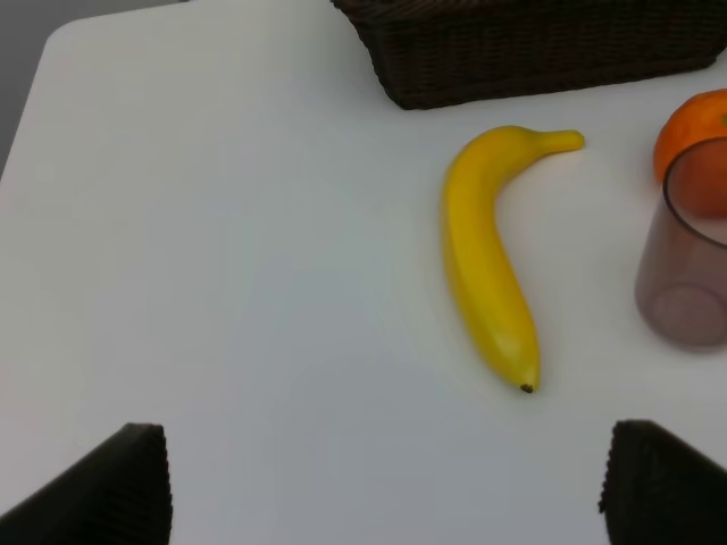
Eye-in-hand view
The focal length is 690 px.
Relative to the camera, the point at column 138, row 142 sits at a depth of 53.7 cm.
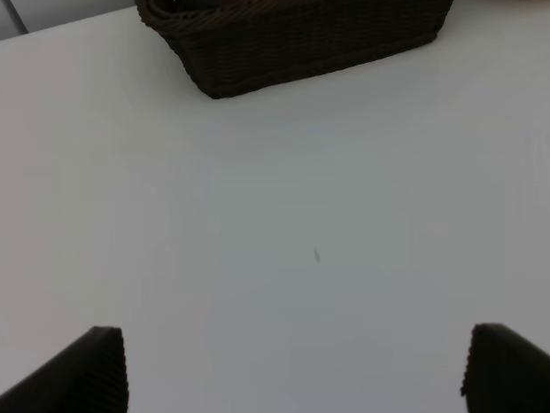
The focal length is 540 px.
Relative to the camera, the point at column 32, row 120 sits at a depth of 51.9 cm.
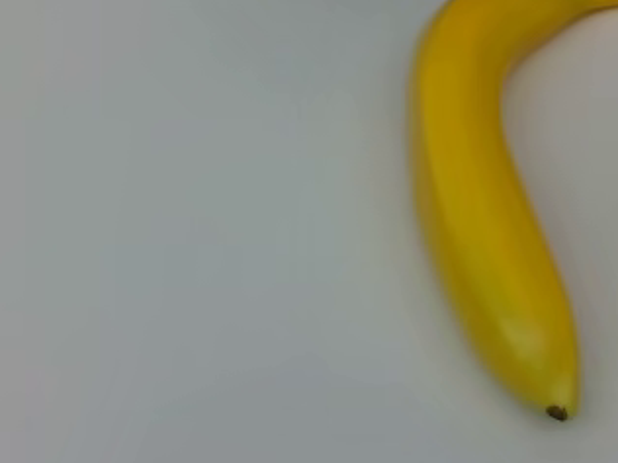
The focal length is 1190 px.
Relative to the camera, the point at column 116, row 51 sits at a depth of 49.5 cm.
